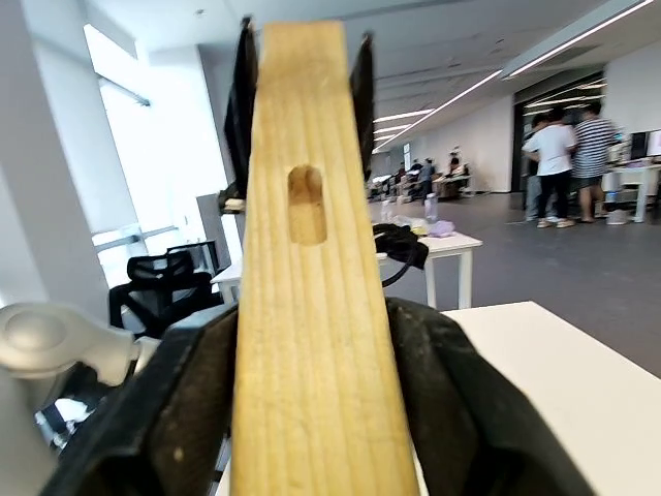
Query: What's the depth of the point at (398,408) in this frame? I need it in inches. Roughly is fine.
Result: 3 inches
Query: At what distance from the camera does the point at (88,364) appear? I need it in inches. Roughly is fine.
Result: 11 inches
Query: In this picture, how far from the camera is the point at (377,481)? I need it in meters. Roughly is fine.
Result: 0.07 meters
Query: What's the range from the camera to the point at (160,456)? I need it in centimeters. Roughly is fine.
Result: 6 centimeters
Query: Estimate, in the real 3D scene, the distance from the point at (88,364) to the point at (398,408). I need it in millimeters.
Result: 314 millimeters
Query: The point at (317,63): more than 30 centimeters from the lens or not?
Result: No
